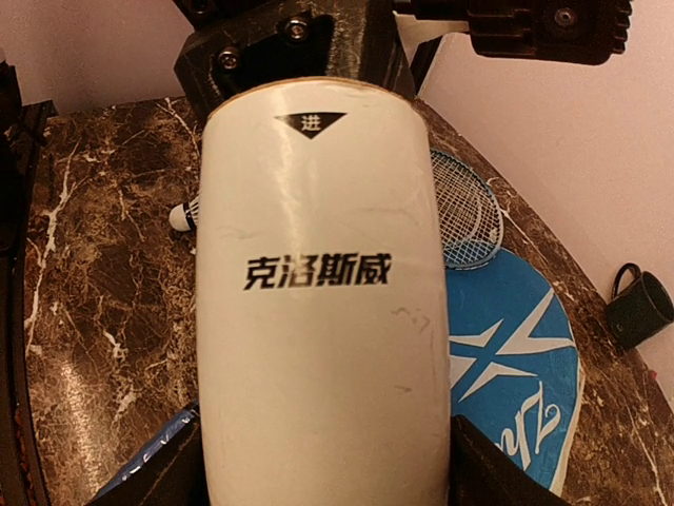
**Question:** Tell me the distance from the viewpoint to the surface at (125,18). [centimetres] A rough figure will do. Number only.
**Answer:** 39

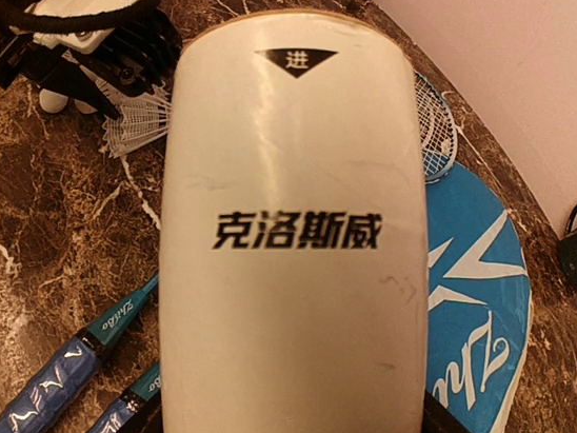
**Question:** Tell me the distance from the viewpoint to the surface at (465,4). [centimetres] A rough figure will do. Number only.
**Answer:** 49

